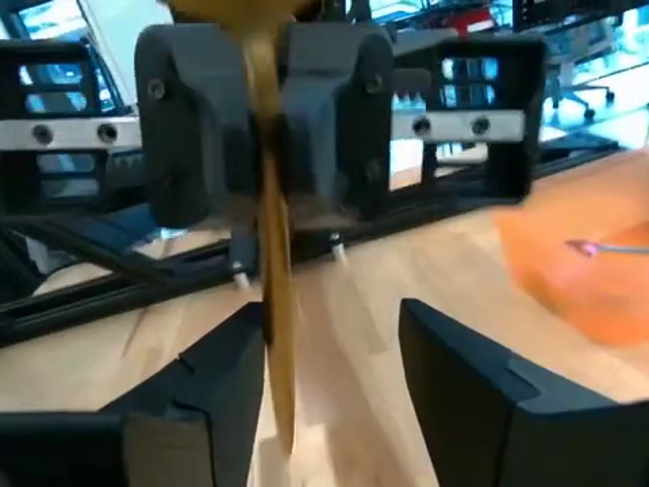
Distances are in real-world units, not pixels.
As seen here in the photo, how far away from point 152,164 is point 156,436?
0.10 m

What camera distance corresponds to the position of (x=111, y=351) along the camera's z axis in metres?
0.41

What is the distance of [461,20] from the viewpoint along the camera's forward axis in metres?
2.20

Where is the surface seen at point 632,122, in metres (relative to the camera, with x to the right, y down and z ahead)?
(1.907, -0.754, 2.857)

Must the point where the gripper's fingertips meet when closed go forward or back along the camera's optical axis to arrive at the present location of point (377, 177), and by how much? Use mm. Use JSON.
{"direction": "forward", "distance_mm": 24}

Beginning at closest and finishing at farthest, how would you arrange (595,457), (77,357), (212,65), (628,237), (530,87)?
(595,457) < (212,65) < (530,87) < (628,237) < (77,357)

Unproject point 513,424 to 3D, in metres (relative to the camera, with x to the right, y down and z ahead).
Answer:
(0.026, 0.025, 0.062)

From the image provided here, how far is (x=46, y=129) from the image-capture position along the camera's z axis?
0.13 metres

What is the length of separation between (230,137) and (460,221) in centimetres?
43.0

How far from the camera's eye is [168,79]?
0.381 feet

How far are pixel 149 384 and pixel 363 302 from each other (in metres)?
0.34

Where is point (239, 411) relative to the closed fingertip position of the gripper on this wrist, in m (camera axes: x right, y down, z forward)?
(-0.017, 0.010, -0.037)

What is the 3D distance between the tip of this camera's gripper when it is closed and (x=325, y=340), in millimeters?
255

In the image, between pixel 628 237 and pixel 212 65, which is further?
pixel 628 237

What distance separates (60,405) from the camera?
14.04 inches

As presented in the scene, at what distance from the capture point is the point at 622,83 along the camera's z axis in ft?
10.46

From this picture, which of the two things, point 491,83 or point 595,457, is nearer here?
point 595,457

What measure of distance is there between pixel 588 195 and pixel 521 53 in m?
0.26

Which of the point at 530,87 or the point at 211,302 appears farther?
the point at 211,302

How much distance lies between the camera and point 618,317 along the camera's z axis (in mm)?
283

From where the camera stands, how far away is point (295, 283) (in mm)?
445

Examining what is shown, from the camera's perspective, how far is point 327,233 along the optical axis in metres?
0.47

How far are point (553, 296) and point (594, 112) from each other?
3334mm

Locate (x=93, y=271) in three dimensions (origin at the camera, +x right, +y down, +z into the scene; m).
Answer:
(-0.310, 0.037, 0.568)

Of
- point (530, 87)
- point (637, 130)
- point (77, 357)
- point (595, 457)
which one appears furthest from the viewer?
point (637, 130)

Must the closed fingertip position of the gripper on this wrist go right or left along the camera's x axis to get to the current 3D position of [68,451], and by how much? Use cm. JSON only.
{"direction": "left", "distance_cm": 2.4}

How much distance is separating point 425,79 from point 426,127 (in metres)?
0.02
